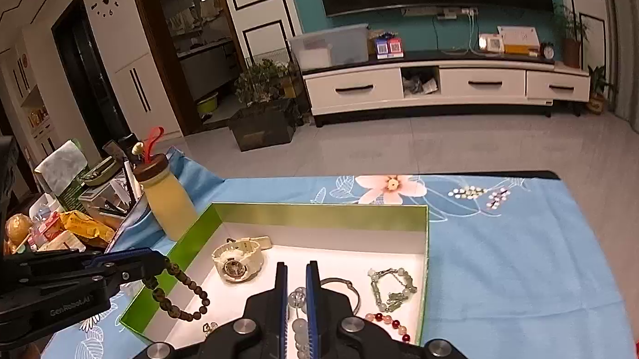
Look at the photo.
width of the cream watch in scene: 6.2 centimeters
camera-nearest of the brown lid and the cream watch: the cream watch
